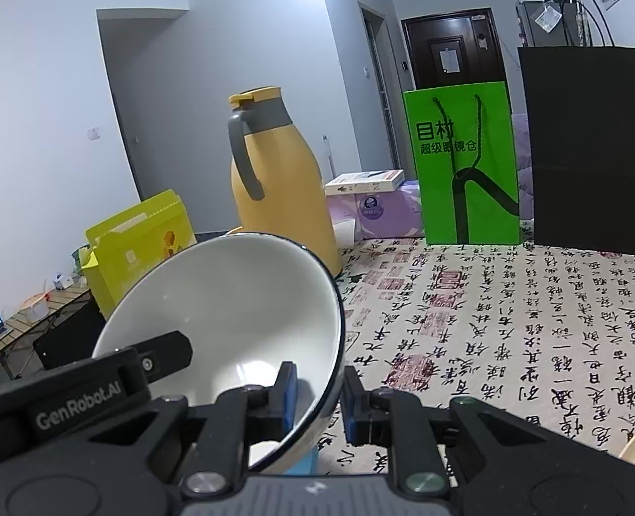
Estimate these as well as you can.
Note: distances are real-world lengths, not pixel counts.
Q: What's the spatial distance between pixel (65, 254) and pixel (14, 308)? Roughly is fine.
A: The distance separating pixel (65, 254) and pixel (14, 308) is roughly 2ft.
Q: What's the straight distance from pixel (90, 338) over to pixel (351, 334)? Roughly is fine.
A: Taking depth into account, pixel (90, 338) and pixel (351, 334) are 4ft apart.
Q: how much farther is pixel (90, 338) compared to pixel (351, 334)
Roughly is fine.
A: The difference in camera distance, pixel (90, 338) minus pixel (351, 334), is 3ft.
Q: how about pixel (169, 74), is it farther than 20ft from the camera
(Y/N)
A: N
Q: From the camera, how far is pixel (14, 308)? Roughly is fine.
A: Pixel (14, 308) lies at roughly 6ft from the camera.
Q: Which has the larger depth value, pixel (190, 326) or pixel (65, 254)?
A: When pixel (190, 326) and pixel (65, 254) are compared by camera distance, the farther is pixel (65, 254).
